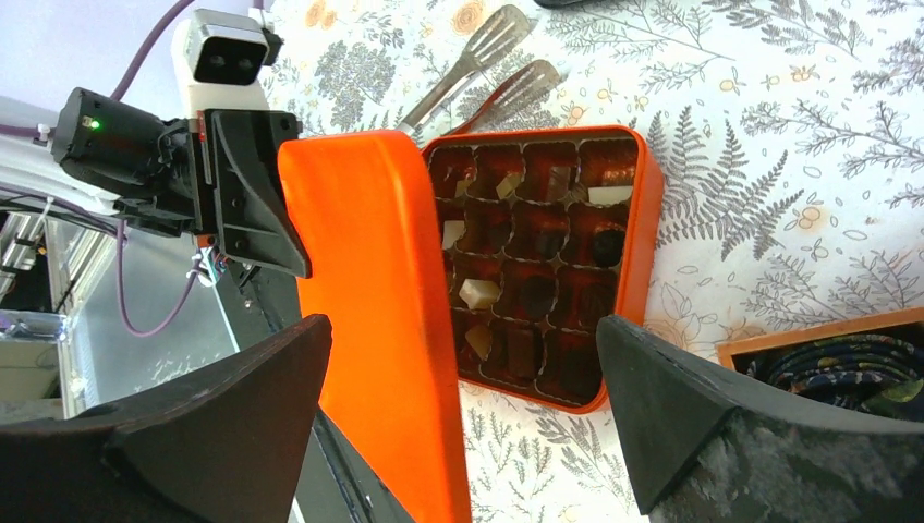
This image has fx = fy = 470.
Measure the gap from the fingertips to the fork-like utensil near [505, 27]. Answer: approximately 38.6 cm
